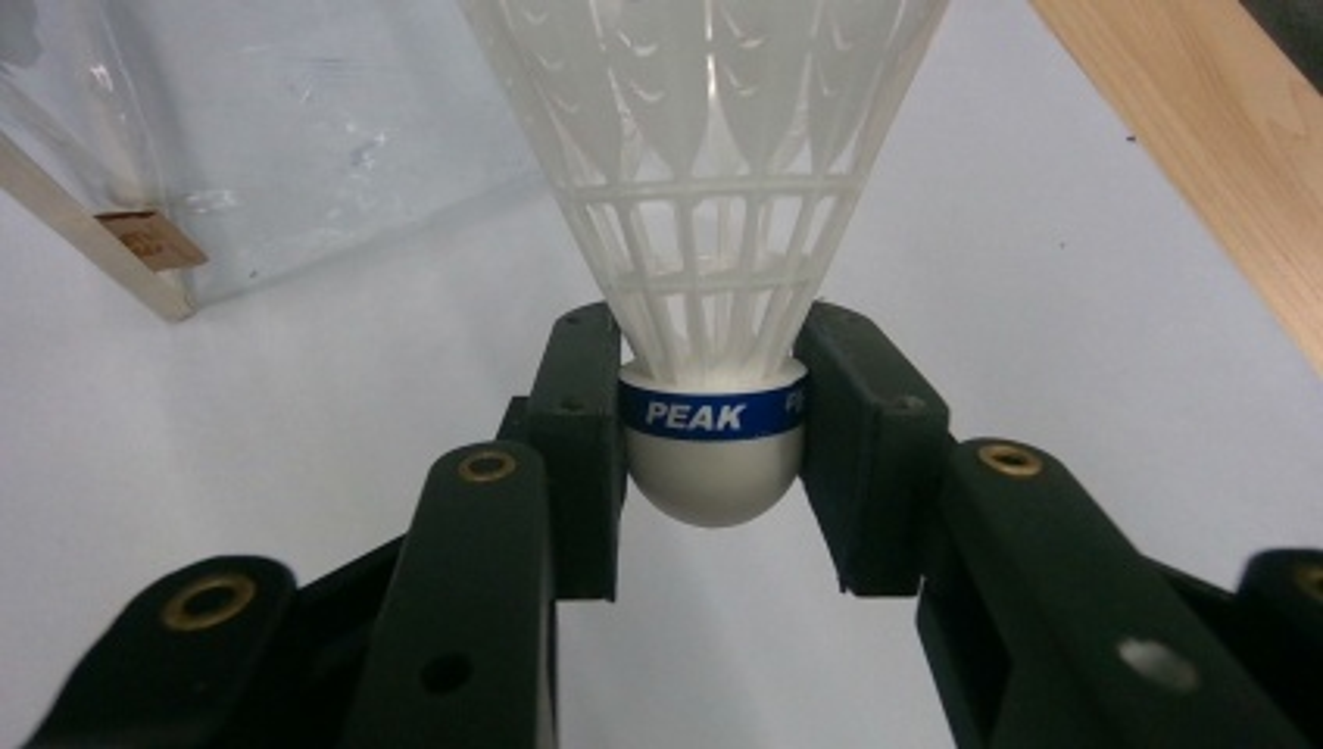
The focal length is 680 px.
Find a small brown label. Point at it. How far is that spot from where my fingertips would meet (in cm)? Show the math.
Where the fingertips would meet: at (713, 426), depth ≈ 11.2 cm
Small brown label: at (145, 229), depth ≈ 21.5 cm
Forward = object depth - fingertip depth = 21.5 - 11.2 = 10.3 cm
Right of the fingertips ≈ -17.3 cm
Down from the fingertips ≈ -5.5 cm
Straight-line distance = √(forward² + right² + down²) = √(10.3² + (-17.3)² + (-5.5)²) = 20.9 cm
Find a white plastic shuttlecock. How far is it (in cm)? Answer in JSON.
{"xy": [703, 107], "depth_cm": 7.4}
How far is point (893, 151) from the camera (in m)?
0.266
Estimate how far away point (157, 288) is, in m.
0.237
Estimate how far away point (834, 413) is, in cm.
9.2
